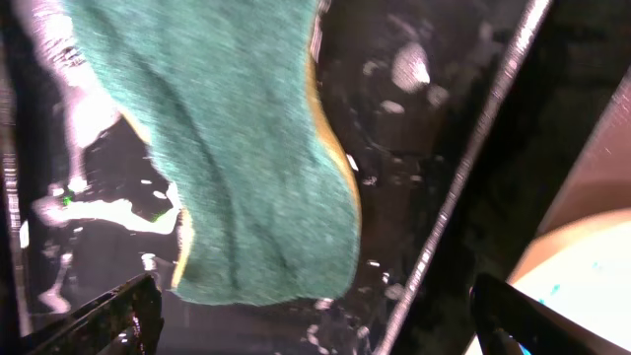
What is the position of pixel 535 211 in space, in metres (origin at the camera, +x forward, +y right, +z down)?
(0.106, 0.074, 0.011)

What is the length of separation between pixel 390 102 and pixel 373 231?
0.056 meters

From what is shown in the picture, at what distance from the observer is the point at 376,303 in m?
0.157

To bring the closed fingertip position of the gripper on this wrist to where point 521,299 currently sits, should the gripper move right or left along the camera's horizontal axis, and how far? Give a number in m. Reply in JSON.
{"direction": "right", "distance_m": 0.049}

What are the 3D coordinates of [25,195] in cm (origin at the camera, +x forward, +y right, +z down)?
(11.9, -10.9, 0.7)

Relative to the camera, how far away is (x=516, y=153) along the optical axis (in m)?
0.116

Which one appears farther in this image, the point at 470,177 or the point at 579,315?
the point at 579,315

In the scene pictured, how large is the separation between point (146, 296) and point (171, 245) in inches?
1.79

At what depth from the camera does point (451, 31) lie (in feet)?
0.369

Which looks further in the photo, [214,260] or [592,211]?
[592,211]

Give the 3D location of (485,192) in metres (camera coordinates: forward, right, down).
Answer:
(0.126, 0.067, 0.006)

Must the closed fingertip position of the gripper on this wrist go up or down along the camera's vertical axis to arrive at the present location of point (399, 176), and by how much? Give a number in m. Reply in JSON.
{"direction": "up", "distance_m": 0.035}

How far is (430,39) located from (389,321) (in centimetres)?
13.3

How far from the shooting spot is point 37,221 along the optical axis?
0.404 feet

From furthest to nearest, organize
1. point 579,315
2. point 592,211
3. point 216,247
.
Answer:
point 579,315
point 592,211
point 216,247

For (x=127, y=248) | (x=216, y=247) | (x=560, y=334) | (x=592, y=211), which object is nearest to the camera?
(x=560, y=334)

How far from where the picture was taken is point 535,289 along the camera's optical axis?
16.0 centimetres

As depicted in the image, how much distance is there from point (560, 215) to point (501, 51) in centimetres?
9.0

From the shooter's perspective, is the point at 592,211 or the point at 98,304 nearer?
the point at 98,304

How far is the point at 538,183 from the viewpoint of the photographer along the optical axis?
0.106m

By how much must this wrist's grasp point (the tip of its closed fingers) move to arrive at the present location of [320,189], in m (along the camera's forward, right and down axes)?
(0.011, 0.002, -0.030)

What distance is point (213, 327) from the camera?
153mm

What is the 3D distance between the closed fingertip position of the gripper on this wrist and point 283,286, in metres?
0.028

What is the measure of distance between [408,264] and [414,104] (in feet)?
0.246

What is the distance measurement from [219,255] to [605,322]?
0.730 ft

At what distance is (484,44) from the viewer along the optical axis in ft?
0.379

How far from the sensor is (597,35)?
0.095 m
